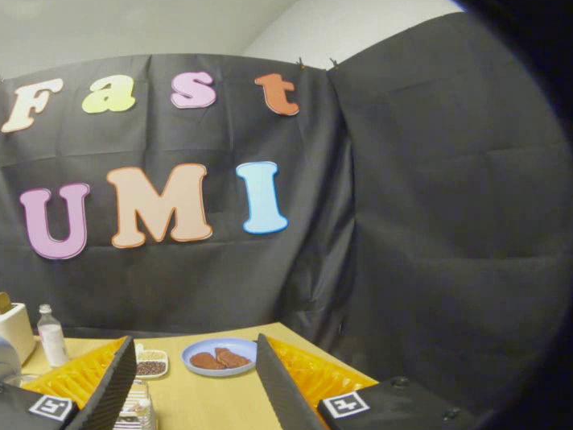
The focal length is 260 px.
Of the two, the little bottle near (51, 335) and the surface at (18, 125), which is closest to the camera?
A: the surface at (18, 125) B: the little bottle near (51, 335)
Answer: B
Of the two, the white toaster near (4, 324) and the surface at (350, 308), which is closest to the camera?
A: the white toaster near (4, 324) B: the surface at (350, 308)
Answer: A
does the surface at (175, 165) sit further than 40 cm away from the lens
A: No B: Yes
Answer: B
